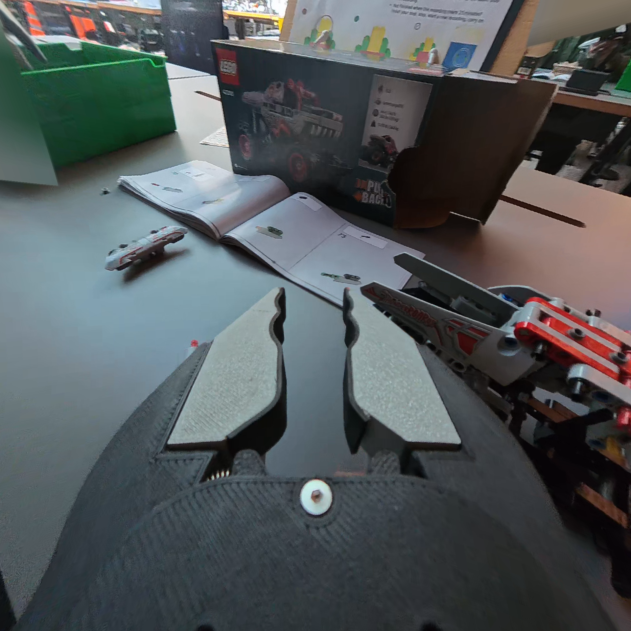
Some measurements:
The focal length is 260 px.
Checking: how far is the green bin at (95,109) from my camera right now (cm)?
Approximately 38.4 cm.
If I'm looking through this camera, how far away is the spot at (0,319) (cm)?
Approximately 21.0 cm.
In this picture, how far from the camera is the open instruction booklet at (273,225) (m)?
Approximately 0.292 m.
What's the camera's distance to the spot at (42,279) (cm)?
Approximately 24.0 cm.
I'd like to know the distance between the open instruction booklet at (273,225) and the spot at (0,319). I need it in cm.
Approximately 24.2 cm.
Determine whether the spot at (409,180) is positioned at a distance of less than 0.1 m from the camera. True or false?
False.
